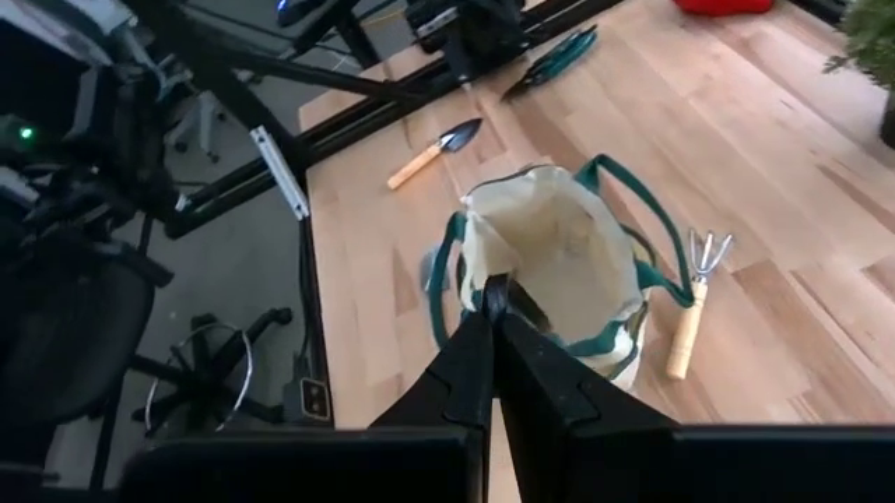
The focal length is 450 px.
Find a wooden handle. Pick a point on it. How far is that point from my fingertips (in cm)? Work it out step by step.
Where the fingertips would meet: pixel (499, 328), depth ≈ 10.9 cm
Wooden handle: pixel (688, 327), depth ≈ 41.6 cm
Ahead = object depth − fingertip depth = 41.6 − 10.9 = 30.7 cm
Right of the fingertips ≈ 20.5 cm
Down from the fingertips ≈ 5.2 cm
Distance = √(ahead² + right² + down²) = √(30.7² + 20.5² + 5.2²) = 37.3 cm
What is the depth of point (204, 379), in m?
1.609
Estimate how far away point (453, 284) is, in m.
0.556
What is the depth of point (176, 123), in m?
2.964
